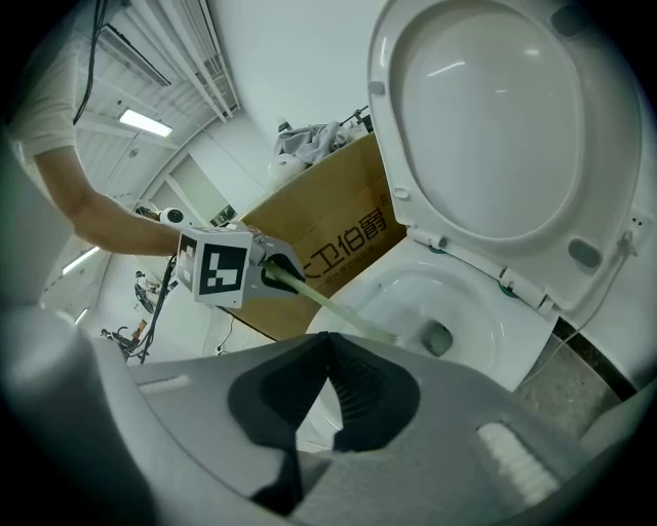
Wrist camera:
Range to the brush at x=333, y=305 in meters? Tell me briefly.
Close to 0.304 m.

What's the z-distance of the bowl at x=467, y=313 from the camera in meters? Tell me briefly.
Roughly 0.249 m from the viewpoint.

Tell which is farther away: point x=316, y=185 or point x=438, y=224. Tell me briefly.
Probably point x=316, y=185.

What's the camera depth reading for point x=305, y=233 in meters? Tell me briefly.
Somewhere near 0.390 m.

Is the camera closer to point x=294, y=186 than to point x=373, y=318? Return a boolean.
True

What is the depth value of point x=219, y=271 in meters? Tell me briefly.
It's 0.137 m away.

